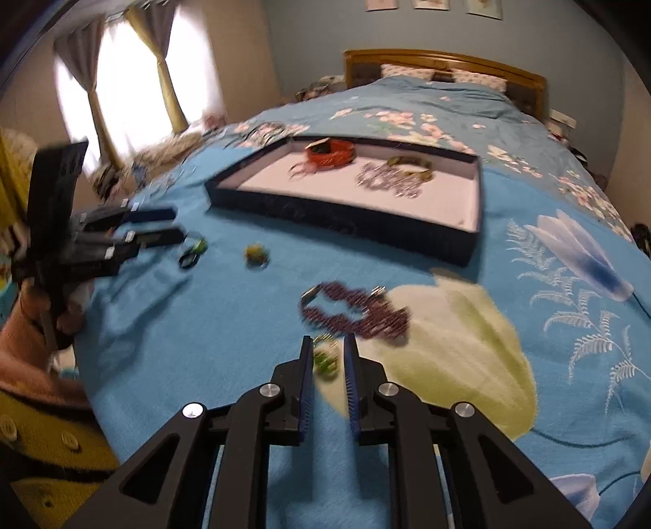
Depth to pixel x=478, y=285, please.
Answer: It's about 6in away.
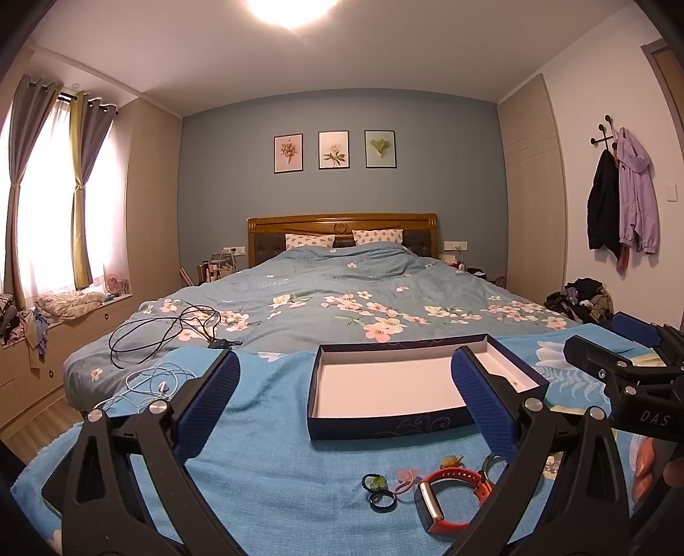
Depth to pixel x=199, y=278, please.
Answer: It's about 90in away.
